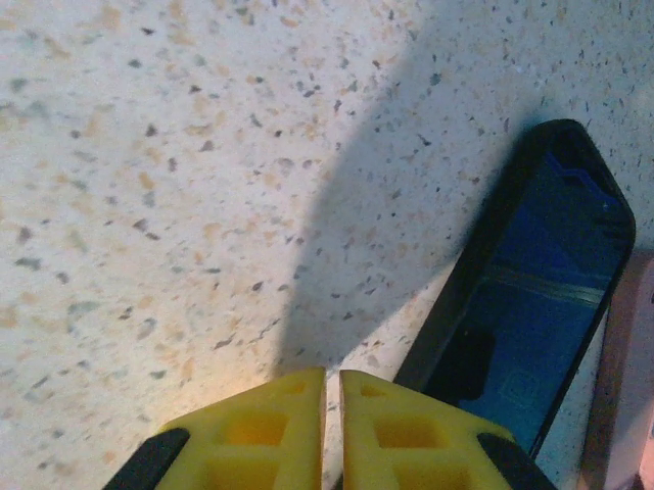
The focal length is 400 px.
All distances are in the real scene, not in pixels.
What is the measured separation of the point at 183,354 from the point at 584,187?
0.459 feet

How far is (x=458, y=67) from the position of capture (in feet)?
0.362

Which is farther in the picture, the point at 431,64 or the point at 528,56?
the point at 528,56

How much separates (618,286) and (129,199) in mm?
208

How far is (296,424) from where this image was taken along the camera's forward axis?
0.065m

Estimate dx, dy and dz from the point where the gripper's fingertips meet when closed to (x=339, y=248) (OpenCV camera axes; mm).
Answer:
(2, -33, 4)

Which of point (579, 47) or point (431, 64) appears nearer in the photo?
point (431, 64)

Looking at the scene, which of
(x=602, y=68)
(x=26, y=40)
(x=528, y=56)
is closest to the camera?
(x=26, y=40)

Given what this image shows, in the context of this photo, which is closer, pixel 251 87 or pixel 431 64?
pixel 251 87

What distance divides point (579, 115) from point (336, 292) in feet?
0.393

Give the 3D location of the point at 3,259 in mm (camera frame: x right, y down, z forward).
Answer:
(-52, 2, 63)

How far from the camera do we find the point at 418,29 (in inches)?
3.98

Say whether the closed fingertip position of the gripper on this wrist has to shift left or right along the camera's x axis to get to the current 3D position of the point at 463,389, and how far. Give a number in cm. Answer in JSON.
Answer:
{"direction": "right", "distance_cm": 4.0}

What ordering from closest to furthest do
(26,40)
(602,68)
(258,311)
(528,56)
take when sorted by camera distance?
(26,40)
(258,311)
(528,56)
(602,68)

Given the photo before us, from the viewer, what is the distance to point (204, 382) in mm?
84

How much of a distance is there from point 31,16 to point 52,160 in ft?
0.071

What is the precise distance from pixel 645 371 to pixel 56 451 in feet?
0.834

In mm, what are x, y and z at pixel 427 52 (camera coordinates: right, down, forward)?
(26, -50, 104)

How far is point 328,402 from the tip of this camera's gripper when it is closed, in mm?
11

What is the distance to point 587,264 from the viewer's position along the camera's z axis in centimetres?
15.0

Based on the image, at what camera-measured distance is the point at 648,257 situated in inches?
7.22

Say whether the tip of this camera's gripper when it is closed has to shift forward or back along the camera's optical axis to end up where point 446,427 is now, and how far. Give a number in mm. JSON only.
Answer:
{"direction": "back", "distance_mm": 29}

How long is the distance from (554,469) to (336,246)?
163mm

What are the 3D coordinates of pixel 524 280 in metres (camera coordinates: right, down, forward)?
(0.064, 0.012, 0.129)

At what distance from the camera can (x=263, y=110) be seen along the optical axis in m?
0.082

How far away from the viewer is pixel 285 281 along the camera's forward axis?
0.298 feet

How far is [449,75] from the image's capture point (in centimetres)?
10.9
